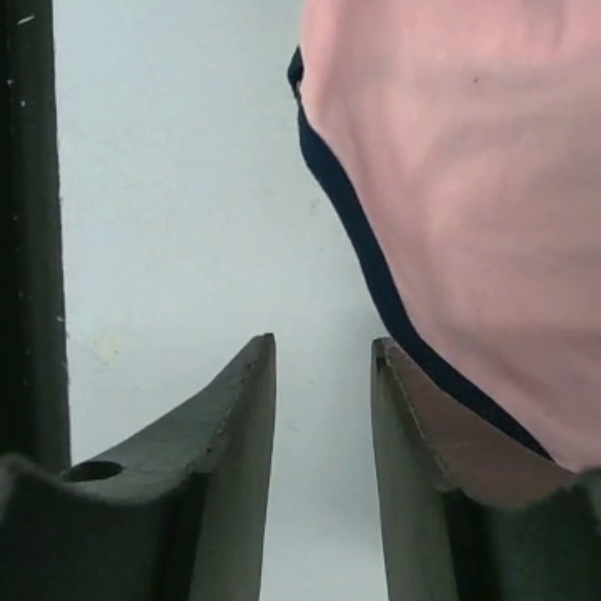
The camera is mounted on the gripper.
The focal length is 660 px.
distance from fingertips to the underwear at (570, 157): 8.9 cm
